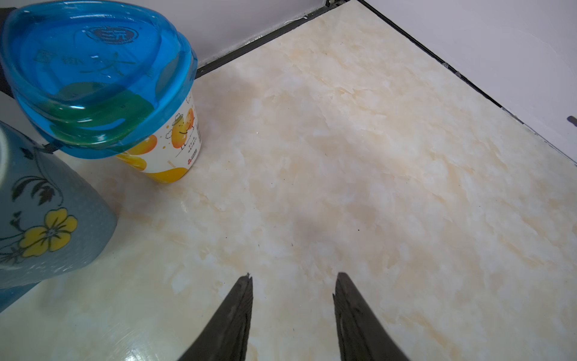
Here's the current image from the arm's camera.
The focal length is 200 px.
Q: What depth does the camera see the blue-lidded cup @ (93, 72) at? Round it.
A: 11 cm
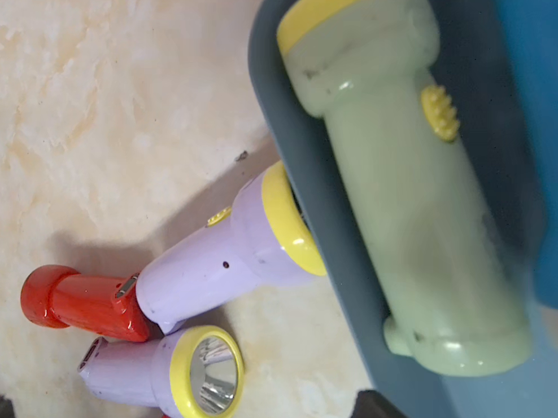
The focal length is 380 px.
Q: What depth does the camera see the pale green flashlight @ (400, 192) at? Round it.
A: 13 cm
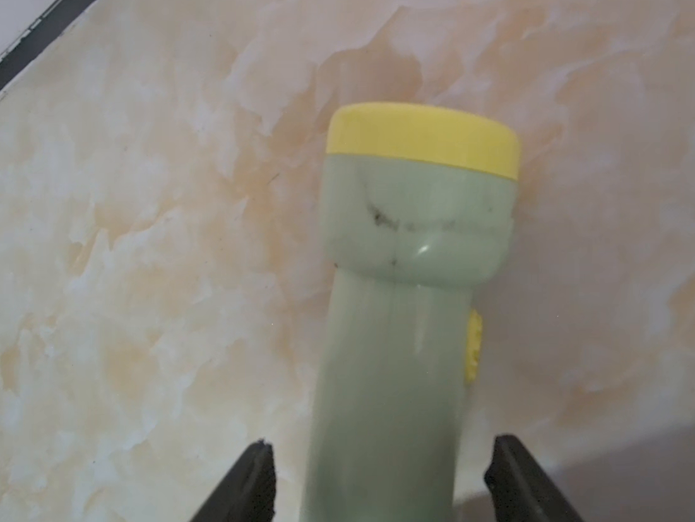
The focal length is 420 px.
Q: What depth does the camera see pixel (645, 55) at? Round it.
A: 10 cm
